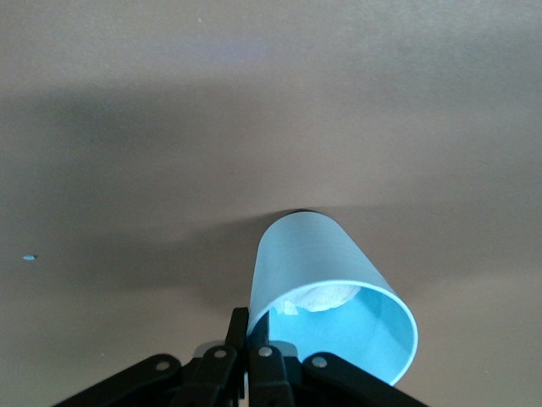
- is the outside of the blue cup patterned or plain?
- plain, no pattern
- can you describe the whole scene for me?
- a light blue cup is tipped over on a plain greyish surface, with its open end facing the camera. black gripper fingers with round metal screws reach in from the bottom edge and are right by the cup. soft shadows fall across the surface, and there's a tiny blue speck off to the left.
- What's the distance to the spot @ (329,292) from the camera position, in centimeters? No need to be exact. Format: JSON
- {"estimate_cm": 19}
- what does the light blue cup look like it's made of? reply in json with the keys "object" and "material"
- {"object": "light blue cup", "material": "plastic"}
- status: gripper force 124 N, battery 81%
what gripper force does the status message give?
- the gripper force is 124 N.
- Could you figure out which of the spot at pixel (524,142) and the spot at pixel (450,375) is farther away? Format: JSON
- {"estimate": "spot at pixel (450,375)"}
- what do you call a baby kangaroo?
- a joey
